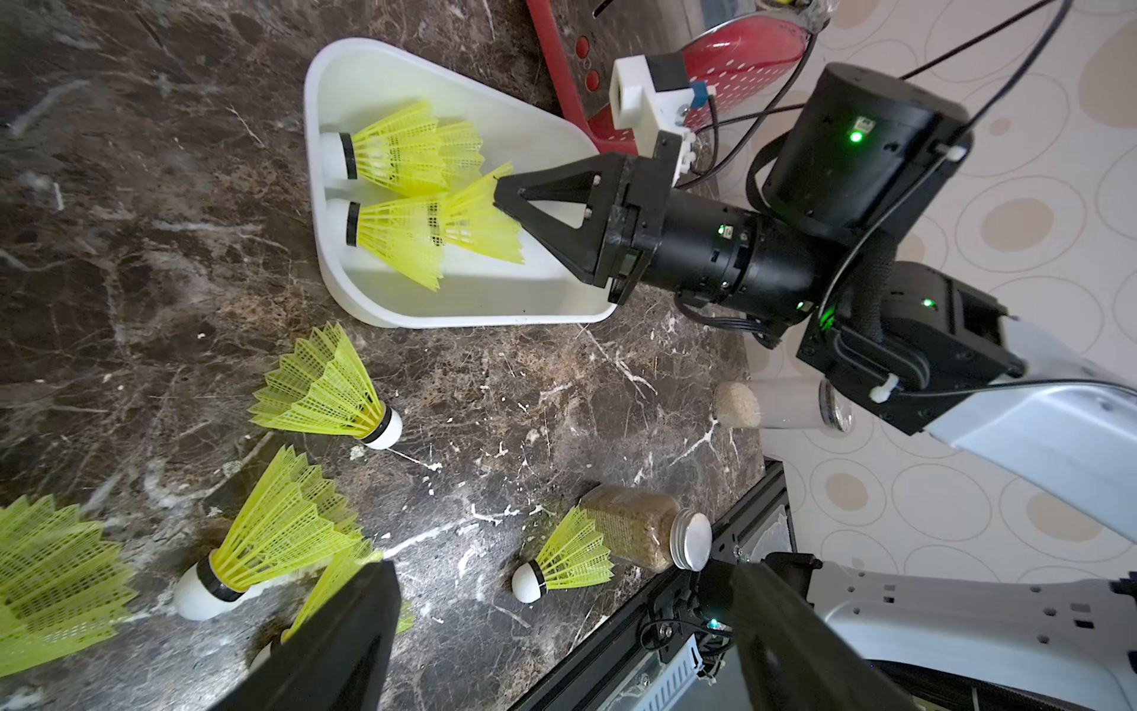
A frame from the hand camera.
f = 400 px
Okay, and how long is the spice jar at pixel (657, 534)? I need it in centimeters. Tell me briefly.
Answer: Somewhere around 12.0 cm.
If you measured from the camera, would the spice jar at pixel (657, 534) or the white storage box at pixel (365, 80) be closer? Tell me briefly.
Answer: the white storage box
